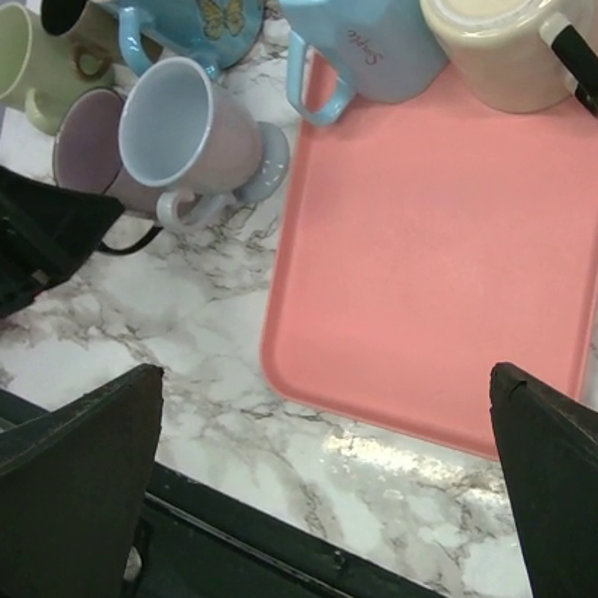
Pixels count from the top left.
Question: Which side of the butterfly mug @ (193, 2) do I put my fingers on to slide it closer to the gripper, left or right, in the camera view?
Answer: left

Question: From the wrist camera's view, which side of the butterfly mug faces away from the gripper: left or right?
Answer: left

